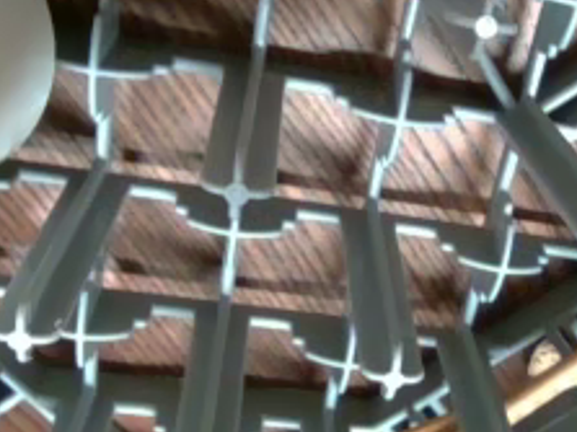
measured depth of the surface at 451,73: 231 mm.
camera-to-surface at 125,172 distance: 251 mm.
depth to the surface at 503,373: 279 mm.
